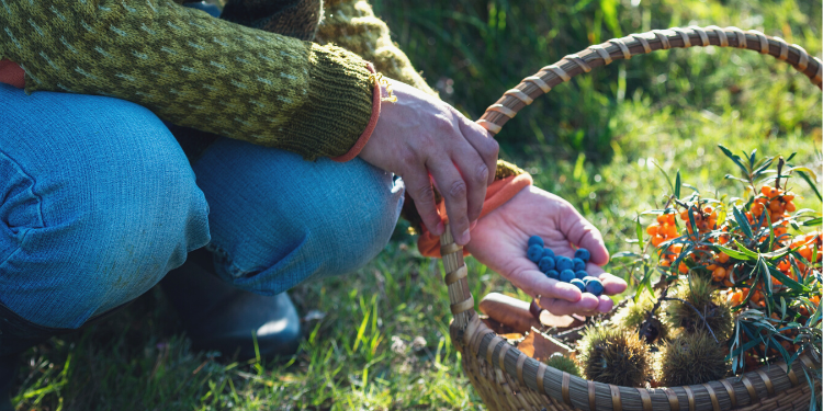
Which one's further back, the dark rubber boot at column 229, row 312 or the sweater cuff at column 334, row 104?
The dark rubber boot.
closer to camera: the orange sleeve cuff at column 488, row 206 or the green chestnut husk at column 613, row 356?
The green chestnut husk.
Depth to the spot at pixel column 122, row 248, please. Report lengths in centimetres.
63.5 centimetres.
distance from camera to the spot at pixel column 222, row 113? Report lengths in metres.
0.675 metres.
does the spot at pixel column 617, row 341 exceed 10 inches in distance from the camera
Yes.
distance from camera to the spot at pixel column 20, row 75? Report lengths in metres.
0.667 metres.
